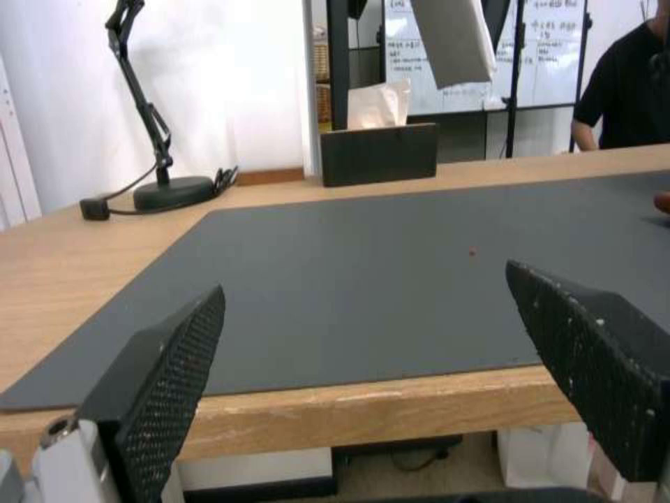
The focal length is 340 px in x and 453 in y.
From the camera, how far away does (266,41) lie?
75.1 cm

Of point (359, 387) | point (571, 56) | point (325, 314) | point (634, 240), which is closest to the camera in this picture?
point (359, 387)

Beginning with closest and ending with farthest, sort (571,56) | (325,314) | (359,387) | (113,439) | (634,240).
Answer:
1. (113,439)
2. (359,387)
3. (325,314)
4. (634,240)
5. (571,56)

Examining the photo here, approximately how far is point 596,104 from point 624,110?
0.362 feet

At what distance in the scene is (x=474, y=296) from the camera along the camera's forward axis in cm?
26.5

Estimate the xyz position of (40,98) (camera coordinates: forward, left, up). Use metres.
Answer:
(0.761, 0.662, 0.268)

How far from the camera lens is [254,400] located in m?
0.199

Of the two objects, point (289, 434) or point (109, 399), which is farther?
point (289, 434)

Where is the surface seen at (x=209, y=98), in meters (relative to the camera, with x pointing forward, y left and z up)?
(0.781, 0.287, 0.271)

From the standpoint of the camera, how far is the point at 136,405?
0.226 feet

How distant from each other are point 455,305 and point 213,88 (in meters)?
0.709

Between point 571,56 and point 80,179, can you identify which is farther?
point 571,56

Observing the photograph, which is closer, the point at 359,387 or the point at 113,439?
the point at 113,439

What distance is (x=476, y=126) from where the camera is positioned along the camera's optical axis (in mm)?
2432

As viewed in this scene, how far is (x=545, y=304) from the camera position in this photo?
90 mm

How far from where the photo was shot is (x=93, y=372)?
0.765 feet

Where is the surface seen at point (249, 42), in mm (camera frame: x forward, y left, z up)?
(751, 188, 354)

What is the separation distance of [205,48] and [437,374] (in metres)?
0.768

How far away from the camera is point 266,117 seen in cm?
78.6

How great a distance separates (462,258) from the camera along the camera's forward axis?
0.327 meters

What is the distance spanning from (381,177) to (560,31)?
2201 mm

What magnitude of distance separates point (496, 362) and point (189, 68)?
79.2 centimetres
